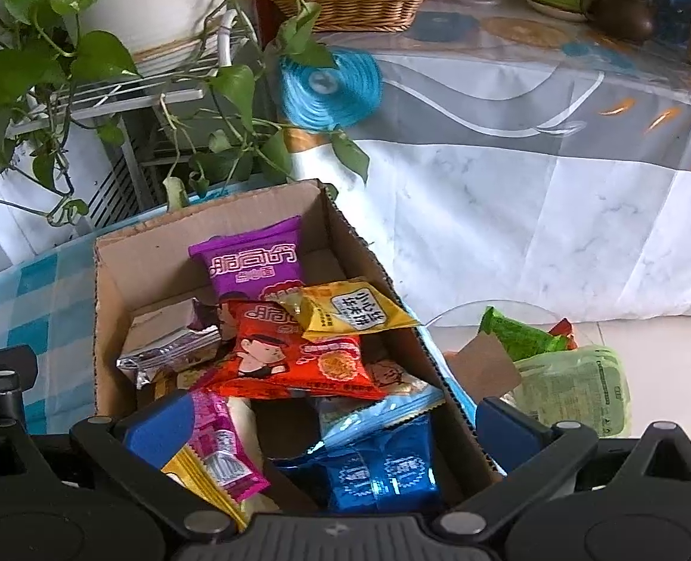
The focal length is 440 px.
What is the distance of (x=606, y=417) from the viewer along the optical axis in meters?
0.415

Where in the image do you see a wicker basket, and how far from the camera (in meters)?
(356, 0), 0.402 meters

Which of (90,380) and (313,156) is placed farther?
(313,156)

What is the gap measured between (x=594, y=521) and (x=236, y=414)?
215 mm

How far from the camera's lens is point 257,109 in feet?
1.367

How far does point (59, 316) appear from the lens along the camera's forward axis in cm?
37.2

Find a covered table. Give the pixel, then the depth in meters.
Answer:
(588, 98), 0.391 meters

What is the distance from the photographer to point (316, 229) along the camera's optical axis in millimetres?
374

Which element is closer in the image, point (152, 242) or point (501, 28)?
point (152, 242)

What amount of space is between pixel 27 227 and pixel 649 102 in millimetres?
756

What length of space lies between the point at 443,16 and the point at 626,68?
239 mm

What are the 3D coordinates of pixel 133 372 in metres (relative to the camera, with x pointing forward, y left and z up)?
(0.250, 0.132, -0.058)

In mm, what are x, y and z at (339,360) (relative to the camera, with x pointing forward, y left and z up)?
(238, 3, -43)

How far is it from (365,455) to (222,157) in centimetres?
29.9

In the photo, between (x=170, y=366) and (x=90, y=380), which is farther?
(x=90, y=380)

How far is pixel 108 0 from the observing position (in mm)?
285

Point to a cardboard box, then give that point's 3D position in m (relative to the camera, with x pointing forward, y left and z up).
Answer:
(110, 259), at (0.313, 0.184, 0.016)

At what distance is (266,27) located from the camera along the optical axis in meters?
0.454

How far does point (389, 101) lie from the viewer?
42.4cm

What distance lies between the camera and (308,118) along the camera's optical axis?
17.14 inches
